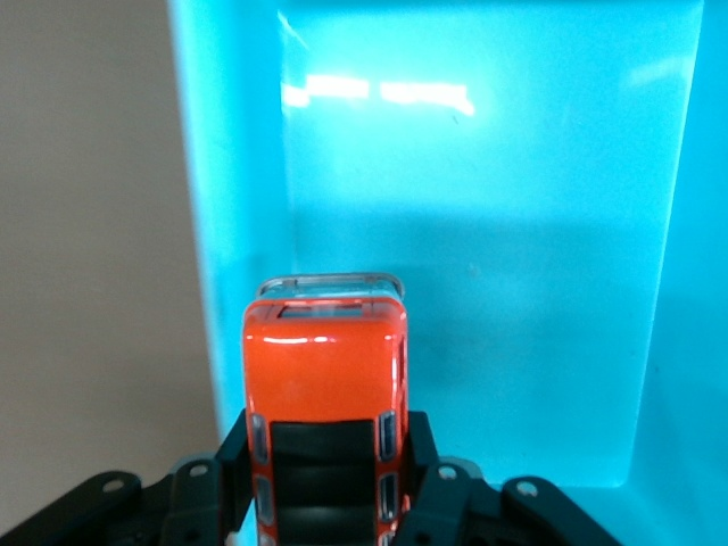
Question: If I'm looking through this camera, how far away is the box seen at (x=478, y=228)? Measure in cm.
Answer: Close to 26 centimetres.

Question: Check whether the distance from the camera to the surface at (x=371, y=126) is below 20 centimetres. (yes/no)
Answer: no

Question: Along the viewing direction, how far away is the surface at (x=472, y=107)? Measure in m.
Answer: About 0.24 metres.

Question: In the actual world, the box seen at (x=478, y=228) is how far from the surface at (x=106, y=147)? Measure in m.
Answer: approx 0.23 metres

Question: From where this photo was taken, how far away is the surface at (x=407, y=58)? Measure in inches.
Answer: I'd estimate 9 inches.

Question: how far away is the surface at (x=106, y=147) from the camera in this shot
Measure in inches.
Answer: 10 inches or so.

